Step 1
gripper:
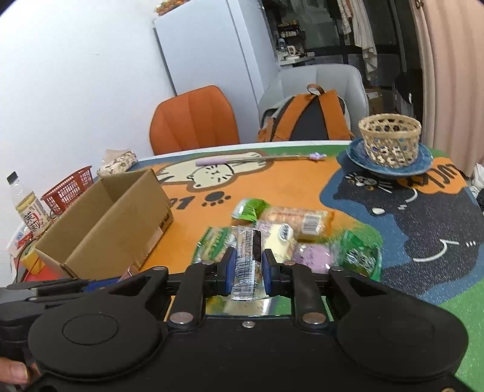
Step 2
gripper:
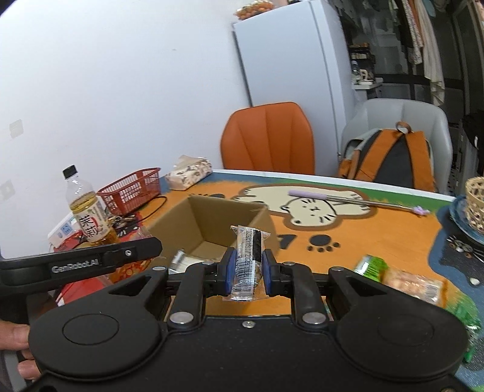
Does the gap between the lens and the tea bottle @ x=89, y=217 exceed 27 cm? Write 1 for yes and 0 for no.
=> 1
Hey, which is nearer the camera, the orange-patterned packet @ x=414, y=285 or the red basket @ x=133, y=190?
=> the orange-patterned packet
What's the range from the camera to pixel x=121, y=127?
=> 73.6 cm
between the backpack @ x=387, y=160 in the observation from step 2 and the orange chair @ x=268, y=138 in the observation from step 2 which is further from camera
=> the orange chair
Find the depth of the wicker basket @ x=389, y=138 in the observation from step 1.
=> 28.0 cm
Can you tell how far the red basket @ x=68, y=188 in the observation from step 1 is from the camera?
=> 55.3 cm
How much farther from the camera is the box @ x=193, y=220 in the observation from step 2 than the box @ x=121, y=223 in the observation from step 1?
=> 12.8 cm
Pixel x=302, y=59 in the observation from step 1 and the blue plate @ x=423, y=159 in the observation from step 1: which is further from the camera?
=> pixel x=302, y=59 in the observation from step 1
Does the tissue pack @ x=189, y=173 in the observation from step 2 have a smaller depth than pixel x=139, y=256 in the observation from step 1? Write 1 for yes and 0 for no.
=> 0
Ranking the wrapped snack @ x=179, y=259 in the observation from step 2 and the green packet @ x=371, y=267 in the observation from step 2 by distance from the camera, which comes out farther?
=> the wrapped snack
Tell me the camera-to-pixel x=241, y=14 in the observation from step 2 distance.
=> 94.6 cm
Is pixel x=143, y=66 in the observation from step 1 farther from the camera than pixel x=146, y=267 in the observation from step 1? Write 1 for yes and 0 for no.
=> 1
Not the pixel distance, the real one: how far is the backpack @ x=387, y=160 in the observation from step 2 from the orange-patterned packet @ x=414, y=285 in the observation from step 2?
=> 55.4 cm
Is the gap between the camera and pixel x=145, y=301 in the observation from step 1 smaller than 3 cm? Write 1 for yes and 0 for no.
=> 0
